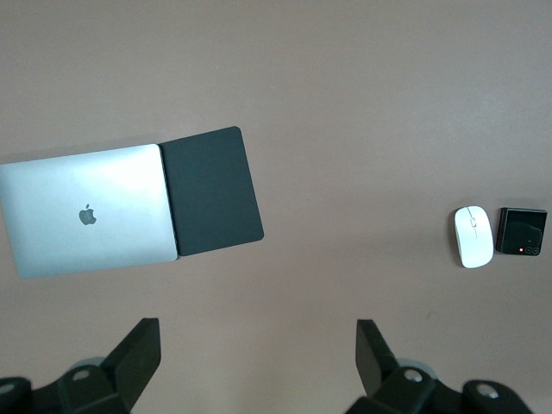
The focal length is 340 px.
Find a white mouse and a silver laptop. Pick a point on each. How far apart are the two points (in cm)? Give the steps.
White mouse: at (474, 235), depth ~ 58.4 cm
Silver laptop: at (83, 211), depth ~ 59.6 cm
Difference across the image ~ 69.7 cm
Depth difference = 59.6 - 58.4 = 1.2 cm
Total distance = sqrt(difference across the image**2 + depth difference**2) = sqrt(69.7**2 + 1.2**2) = 69.7 cm
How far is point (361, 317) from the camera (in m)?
0.625
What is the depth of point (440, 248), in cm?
61.0
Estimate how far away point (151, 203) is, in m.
0.593
